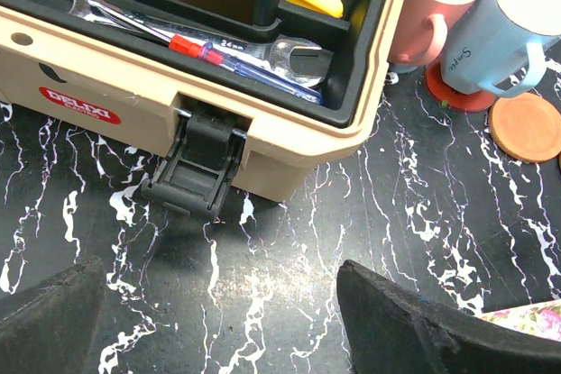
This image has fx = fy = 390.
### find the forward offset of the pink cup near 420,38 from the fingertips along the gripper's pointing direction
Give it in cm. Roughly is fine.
31 cm

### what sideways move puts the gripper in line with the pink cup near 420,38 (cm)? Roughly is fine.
20 cm right

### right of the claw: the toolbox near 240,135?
yep

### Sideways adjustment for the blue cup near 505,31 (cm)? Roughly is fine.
26 cm right

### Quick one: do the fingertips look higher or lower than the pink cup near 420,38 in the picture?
lower

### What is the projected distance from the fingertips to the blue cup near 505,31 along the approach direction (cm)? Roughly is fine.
28 cm

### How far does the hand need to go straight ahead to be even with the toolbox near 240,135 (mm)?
123 mm

